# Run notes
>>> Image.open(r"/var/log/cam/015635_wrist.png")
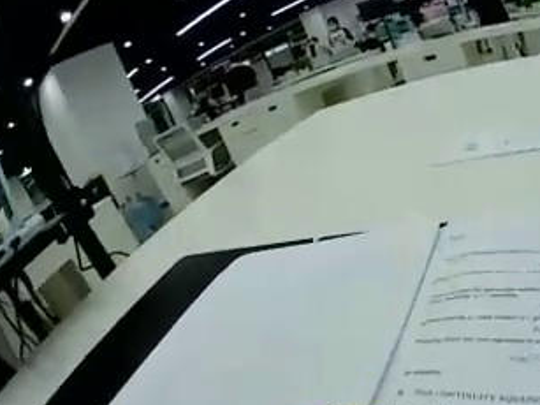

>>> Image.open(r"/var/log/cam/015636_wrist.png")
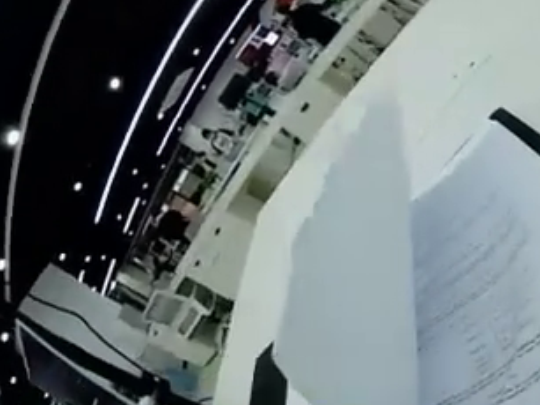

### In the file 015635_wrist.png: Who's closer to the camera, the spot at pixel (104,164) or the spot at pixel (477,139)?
Pretty sure it's the spot at pixel (477,139).

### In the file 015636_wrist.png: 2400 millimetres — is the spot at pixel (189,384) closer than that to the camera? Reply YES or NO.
NO

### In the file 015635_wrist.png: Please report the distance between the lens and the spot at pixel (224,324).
It's 232 millimetres away.

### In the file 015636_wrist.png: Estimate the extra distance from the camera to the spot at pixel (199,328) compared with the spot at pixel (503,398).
Looks like 3220 millimetres.

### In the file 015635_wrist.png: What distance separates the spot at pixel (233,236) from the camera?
Roughly 389 millimetres.

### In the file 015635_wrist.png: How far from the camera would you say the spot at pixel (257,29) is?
Looks like 5853 millimetres.

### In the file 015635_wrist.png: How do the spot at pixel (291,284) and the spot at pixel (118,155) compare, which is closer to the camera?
The spot at pixel (291,284), by the look of it.

